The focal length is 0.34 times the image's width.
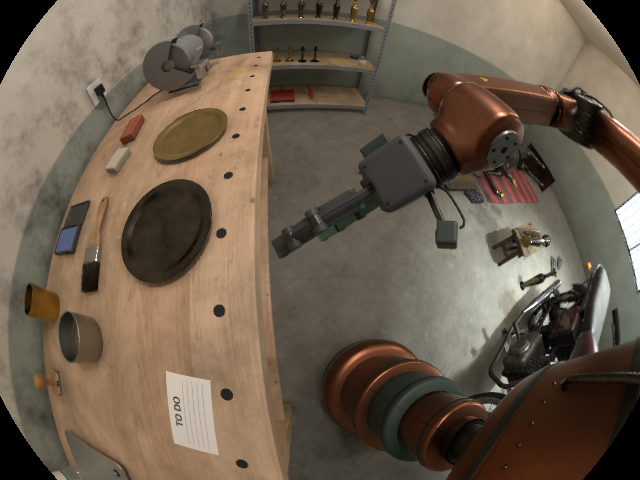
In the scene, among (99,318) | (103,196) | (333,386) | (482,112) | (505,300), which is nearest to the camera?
(482,112)

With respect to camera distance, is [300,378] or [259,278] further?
[300,378]

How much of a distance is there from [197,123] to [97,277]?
419 millimetres

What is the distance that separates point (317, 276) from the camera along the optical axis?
1.197 metres

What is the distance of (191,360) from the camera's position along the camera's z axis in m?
0.229

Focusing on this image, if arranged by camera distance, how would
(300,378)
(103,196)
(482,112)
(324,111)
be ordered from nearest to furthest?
(482,112)
(103,196)
(300,378)
(324,111)

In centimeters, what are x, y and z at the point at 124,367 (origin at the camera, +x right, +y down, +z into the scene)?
(-31.7, 20.7, 19.8)

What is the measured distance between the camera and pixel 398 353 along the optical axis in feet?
2.835

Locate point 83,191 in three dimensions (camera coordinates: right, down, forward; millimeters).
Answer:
(-661, -136, 322)

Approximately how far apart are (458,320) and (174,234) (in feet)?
4.994

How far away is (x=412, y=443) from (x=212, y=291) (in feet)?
1.815

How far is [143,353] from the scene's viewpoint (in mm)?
217

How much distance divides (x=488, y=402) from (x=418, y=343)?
0.615m

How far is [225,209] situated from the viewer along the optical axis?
331mm

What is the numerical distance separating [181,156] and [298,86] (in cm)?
217.3

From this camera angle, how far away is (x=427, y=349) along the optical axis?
1.055 meters

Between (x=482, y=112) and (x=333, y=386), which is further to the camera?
(x=333, y=386)

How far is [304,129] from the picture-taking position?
5.660 ft

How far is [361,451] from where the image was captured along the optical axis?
0.772 m

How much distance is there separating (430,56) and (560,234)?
294.9cm

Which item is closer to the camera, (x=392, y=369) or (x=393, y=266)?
(x=392, y=369)

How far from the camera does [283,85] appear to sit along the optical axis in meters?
1.899

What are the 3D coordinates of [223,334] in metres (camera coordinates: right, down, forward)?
(-0.131, 0.128, 0.252)
